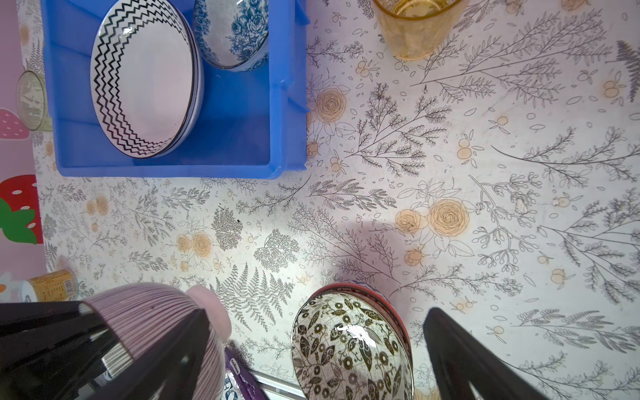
Give me the depth of point (222, 318). In cm, please. Tell me briefly. Point (222, 318) lies at roughly 16.4 cm from the camera.
Checking: how far is point (530, 31) from my camera right now? In cm, please. Tell me briefly. The camera sees point (530, 31) at a depth of 21.0 cm.
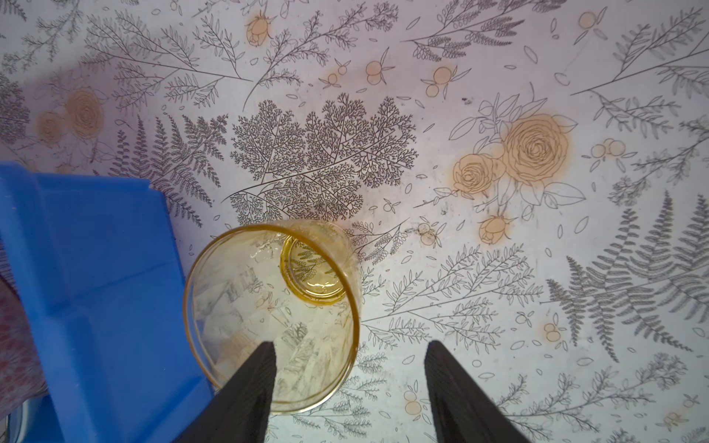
Give me the depth of point (332, 300). In cm, please. Tell me briefly. Point (332, 300) lies at roughly 19.5 cm from the camera.
Checking: how far is point (619, 357) from my camera right now? In cm, please. Tell me briefly. The camera sees point (619, 357) at a depth of 17.4 cm.
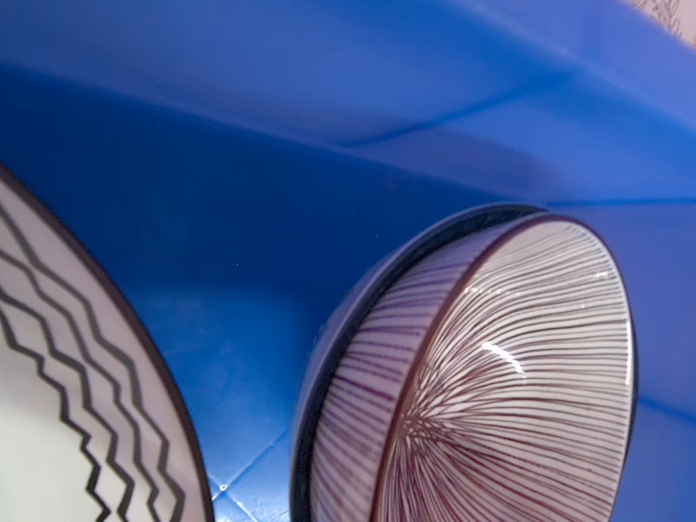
Give me the depth of point (288, 186). In cm, please. Tell me briefly. Point (288, 186) lies at roughly 14.4 cm from the camera.
Checking: how far is point (681, 366) from my camera right now? In cm, please. Tell me briefly. The camera sees point (681, 366) at a depth of 13.0 cm.
